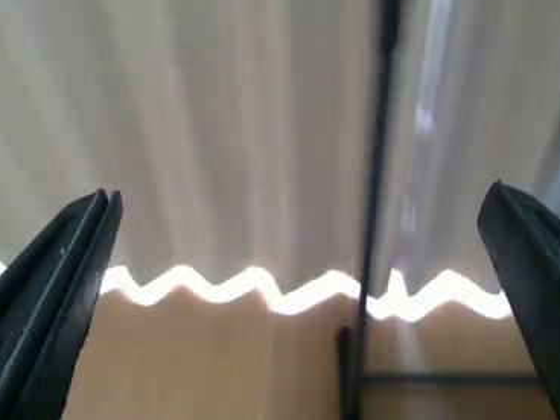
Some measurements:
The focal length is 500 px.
3D distance between the surface at (x=312, y=192) and the surface at (x=101, y=122) - 38.5 cm
the surface at (x=201, y=297) depth from viewpoint - 112.7 cm
nearest to cam (the surface at (x=101, y=122)|the surface at (x=137, y=303)) - the surface at (x=101, y=122)
measured depth of the surface at (x=553, y=9) - 62.4 cm
